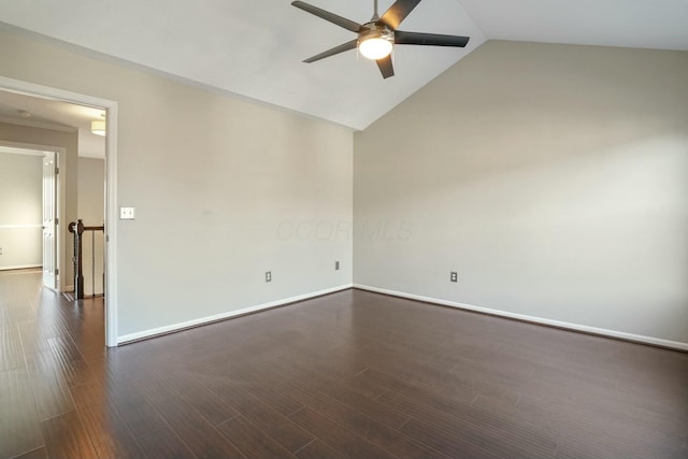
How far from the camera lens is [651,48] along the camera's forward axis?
299 cm

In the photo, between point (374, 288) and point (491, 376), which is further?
point (374, 288)

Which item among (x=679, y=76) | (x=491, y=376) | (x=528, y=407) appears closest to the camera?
(x=528, y=407)

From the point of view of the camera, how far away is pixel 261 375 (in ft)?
7.95

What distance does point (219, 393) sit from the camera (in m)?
2.16

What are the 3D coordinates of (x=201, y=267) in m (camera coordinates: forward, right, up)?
(3.51, -1.50, -0.40)

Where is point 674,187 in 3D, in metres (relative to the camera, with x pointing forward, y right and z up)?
(2.92, 2.89, 0.37)

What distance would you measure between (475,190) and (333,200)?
6.54 ft

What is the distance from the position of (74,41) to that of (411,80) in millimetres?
3394

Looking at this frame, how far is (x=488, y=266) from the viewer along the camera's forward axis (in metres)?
3.98

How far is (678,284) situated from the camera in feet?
9.64

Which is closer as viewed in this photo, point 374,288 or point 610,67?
point 610,67

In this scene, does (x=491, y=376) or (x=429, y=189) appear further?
(x=429, y=189)

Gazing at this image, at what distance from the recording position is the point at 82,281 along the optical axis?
185 inches

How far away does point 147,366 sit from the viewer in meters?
2.55

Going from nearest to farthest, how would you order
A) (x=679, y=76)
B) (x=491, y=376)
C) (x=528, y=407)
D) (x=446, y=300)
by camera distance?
(x=528, y=407), (x=491, y=376), (x=679, y=76), (x=446, y=300)

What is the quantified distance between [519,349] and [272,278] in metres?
2.80

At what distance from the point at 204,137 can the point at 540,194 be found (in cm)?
360

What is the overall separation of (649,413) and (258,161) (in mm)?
3954

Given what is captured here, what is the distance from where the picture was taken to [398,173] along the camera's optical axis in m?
4.76

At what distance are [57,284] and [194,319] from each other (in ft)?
11.1

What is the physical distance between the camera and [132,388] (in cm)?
221

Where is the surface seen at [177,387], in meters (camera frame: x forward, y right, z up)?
(2.24, -1.11, -1.06)
